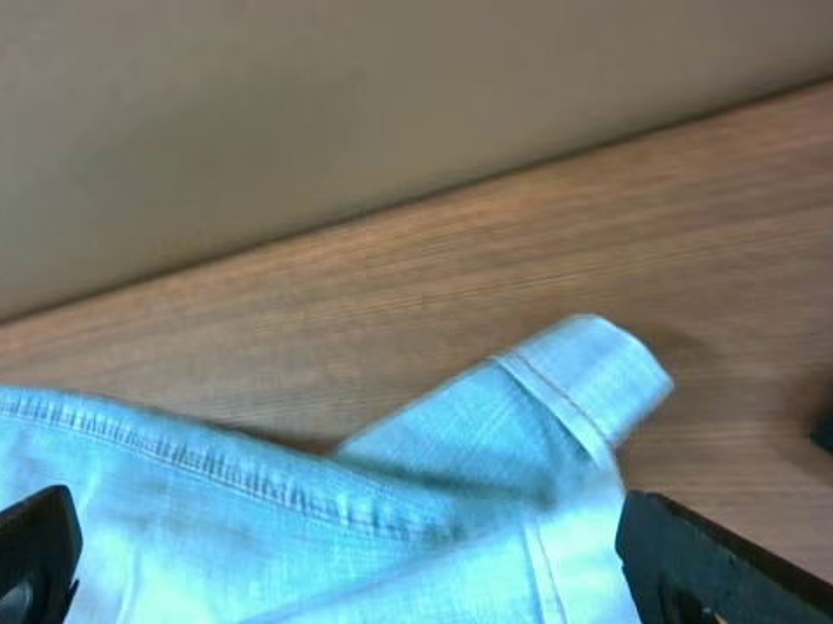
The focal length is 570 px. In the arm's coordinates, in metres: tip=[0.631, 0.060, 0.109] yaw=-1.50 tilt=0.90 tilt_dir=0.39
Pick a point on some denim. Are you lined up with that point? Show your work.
Denim: at (441, 526)
Spot straight below the gripper: (480, 536)
Offset right in the picture ≈ -0.013 m
Offset up in the picture ≈ 0.004 m
Picture right, in the arm's axes = (cos(yaw), sin(yaw)) = (cos(-1.50), sin(-1.50)) = (0.071, -0.997)
Picture up, in the arm's axes = (-sin(yaw), cos(yaw)) = (0.997, 0.071)
Move = offset right × picture right + offset up × picture up = -0.013 × (0.071, -0.997) + 0.004 × (0.997, 0.071) = (0.003, 0.013) m
Target = tip + move = (0.631, 0.060) + (0.003, 0.013) = (0.634, 0.073) m
Distance to move = √(0.003² + 0.013²) = 0.013 m
Lined up (within 0.02 m)? 0.013 < 0.02, so yes
